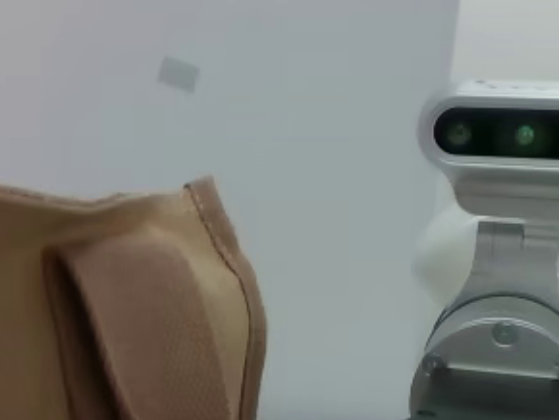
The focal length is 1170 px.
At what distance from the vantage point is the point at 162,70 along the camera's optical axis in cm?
89.9

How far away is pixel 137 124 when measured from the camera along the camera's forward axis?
0.91 m

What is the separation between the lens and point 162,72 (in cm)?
89.9

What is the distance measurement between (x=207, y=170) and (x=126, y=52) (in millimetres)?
109

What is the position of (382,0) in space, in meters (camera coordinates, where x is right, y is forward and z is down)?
(0.073, 0.866, -0.150)

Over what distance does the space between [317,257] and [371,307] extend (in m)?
0.06

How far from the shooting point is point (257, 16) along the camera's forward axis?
0.88 meters

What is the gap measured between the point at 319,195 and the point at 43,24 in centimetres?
25.0

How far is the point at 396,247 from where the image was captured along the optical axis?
2.896ft

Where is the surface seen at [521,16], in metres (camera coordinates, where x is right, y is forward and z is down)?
(0.285, 1.437, -0.228)

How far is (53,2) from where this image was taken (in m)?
0.91

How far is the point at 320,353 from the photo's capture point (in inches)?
35.48

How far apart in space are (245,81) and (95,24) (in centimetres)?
12.5

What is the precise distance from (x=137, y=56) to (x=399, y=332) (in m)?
0.29

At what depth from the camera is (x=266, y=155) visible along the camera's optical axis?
2.927 ft

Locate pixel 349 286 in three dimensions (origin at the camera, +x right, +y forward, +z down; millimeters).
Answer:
(53, 892, 58)

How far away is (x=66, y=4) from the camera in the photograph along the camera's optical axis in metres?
0.91

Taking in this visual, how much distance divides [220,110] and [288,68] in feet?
0.20
